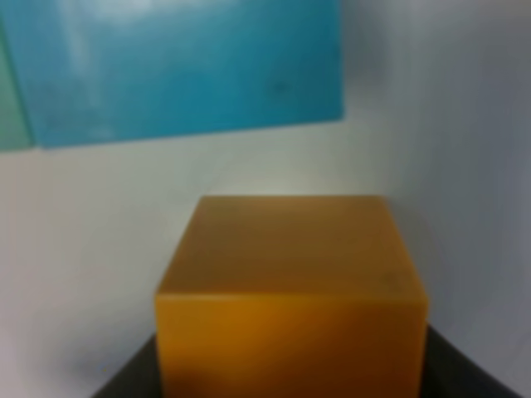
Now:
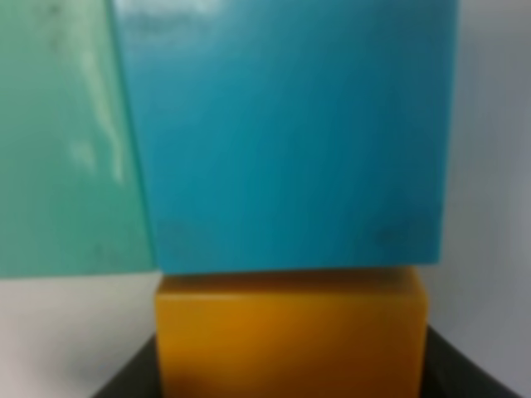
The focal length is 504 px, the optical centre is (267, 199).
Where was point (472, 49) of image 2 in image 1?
out of view
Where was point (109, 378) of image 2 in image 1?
on the gripper
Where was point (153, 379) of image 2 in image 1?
on the gripper
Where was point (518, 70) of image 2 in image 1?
out of view
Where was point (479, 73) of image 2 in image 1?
out of view
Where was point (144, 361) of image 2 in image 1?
on the gripper
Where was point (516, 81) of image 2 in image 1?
out of view
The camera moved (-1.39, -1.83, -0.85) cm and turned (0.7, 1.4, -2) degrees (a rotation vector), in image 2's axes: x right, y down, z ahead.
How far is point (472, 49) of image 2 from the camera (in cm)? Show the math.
Same point in image 1: out of view, so can't triangulate
Depth ≈ 9.8 cm
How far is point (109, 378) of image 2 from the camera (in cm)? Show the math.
Same point in image 1: it moves with the camera, so can't triangulate
Depth ≈ 9.8 cm
